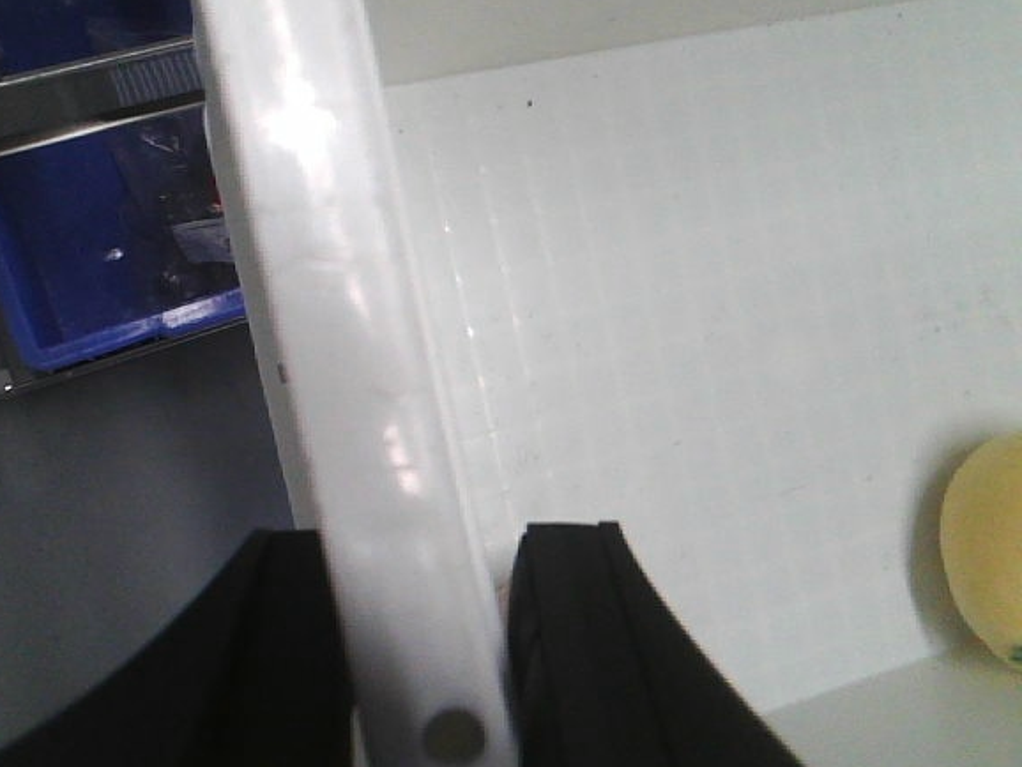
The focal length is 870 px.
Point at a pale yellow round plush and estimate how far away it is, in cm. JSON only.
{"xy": [996, 584], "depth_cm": 30.0}
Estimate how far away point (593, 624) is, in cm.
8.3
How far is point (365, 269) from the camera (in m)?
0.08
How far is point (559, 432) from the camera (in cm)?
31.6
